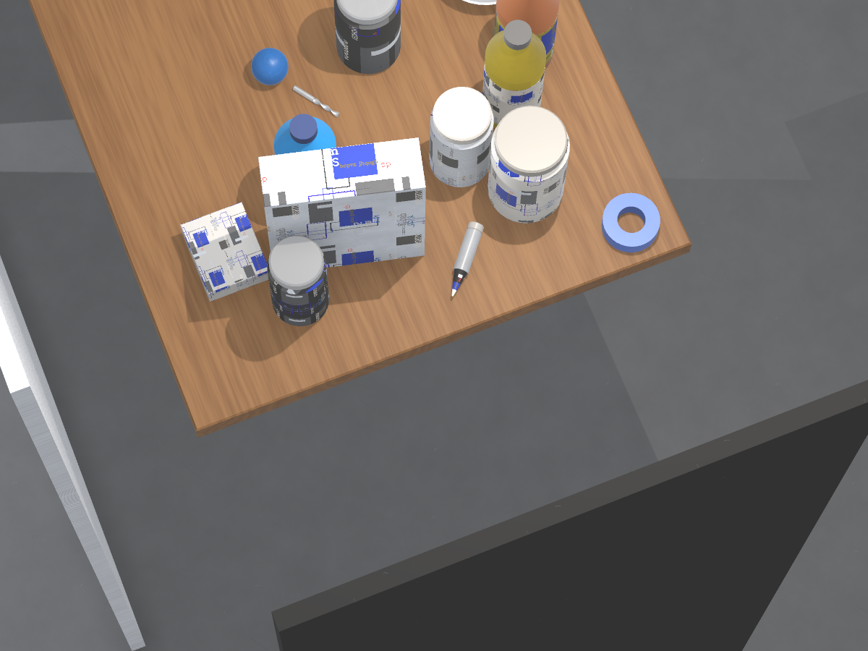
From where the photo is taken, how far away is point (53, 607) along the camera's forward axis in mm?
3709

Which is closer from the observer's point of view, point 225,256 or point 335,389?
point 225,256

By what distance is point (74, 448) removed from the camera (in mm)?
3784

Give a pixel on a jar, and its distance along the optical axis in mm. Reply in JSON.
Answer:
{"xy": [461, 137], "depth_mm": 2889}

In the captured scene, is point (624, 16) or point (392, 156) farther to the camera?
point (624, 16)

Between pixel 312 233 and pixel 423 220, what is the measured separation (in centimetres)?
12.1

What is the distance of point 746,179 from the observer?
3928 millimetres

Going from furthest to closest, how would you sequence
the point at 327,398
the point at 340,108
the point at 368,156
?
the point at 327,398
the point at 340,108
the point at 368,156

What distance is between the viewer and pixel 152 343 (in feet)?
12.585

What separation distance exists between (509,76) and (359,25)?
0.179 metres

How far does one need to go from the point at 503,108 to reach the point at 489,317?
0.235m

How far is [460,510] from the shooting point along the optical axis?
12.337 ft

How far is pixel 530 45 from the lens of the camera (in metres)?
2.886

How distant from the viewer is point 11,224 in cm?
389.3

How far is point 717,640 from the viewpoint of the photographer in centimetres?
344.5

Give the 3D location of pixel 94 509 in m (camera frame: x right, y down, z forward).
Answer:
(-0.475, 0.257, 3.708)

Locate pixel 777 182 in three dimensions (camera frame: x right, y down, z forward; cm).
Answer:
(50.8, -21.1, 392.7)

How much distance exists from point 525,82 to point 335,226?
265mm
